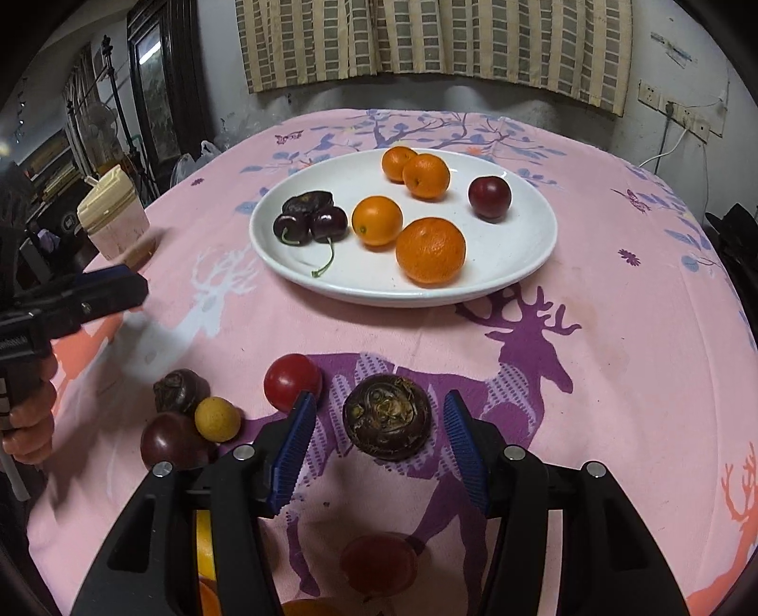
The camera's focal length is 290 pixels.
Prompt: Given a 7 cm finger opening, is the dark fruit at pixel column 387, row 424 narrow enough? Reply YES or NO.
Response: YES

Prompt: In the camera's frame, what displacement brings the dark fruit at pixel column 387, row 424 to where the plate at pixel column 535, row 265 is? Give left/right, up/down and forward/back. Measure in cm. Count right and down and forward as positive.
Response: (8.9, -7.9, 3.2)

